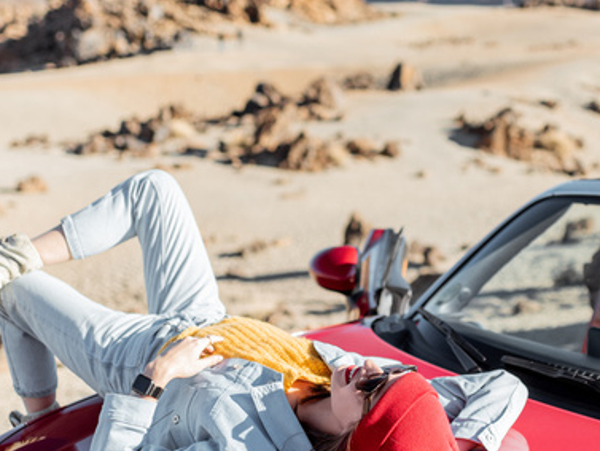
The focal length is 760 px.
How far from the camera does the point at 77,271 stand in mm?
7385

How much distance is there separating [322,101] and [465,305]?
13.6m

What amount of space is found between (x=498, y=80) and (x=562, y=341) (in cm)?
1765

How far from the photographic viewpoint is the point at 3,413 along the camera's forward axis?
13.9 feet

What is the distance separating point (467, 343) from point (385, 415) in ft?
2.72

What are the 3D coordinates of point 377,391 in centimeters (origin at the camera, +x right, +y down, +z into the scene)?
(17, 37, 169)

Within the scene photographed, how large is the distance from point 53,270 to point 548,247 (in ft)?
15.0

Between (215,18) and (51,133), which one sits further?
(215,18)

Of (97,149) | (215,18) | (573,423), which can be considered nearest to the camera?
(573,423)

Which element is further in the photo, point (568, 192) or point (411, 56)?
point (411, 56)

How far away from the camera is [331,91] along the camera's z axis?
1627 cm

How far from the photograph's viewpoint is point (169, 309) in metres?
2.82

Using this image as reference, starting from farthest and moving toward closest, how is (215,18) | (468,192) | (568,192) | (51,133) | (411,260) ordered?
(215,18)
(51,133)
(468,192)
(411,260)
(568,192)

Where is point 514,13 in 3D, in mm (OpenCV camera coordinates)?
(13563, -13413, 46430)

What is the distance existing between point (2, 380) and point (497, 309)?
3112 millimetres

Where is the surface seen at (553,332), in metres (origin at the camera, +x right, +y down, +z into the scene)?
(1.56, 0.66, 4.58)

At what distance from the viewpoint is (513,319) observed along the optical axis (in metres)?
5.16

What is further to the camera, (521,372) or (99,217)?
(99,217)

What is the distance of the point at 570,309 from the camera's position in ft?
17.5

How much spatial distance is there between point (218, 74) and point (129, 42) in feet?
25.4

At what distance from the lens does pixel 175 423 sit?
6.63 ft

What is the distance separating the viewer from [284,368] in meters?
2.16

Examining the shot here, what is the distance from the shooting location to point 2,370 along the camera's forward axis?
4.76 m
